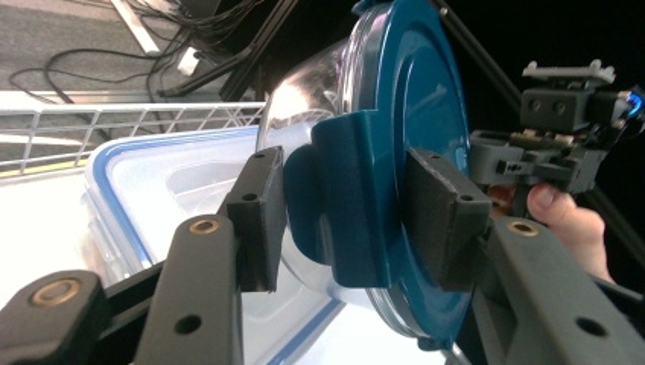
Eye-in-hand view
Question: Checking: how far is point (586, 110) from my camera right now? Tell me briefly.
Answer: Point (586, 110) is at a depth of 0.235 m.

Question: Checking: how far is point (622, 172) from my camera right now? Tell me briefly.
Answer: Point (622, 172) is at a depth of 0.952 m.

Question: Checking: how far is point (364, 157) from my camera right now? Tell me briefly.
Answer: Point (364, 157) is at a depth of 0.098 m.

Question: Checking: how far is point (66, 219) from my camera right now? Tell me briefly.
Answer: Point (66, 219) is at a depth of 0.178 m.

Question: Checking: how far is point (84, 61) from my camera right now? Tell me briefly.
Answer: Point (84, 61) is at a depth of 1.260 m.

Question: Checking: how far is point (98, 81) from my camera right now? Tell me briefly.
Answer: Point (98, 81) is at a depth of 1.247 m.

Question: Looking at this photo, what's the depth of point (514, 259)? Tell me briefly.
Answer: Point (514, 259) lies at roughly 0.065 m from the camera.

